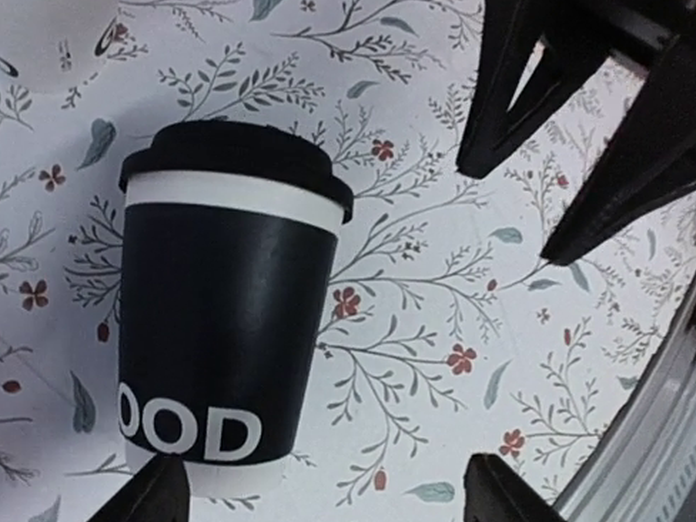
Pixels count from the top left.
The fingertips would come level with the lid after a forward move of 2.9 inches.
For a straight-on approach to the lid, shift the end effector 1.0 inches left and 1.7 inches up.
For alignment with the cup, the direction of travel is left.
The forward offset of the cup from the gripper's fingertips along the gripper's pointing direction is 2.0 inches.
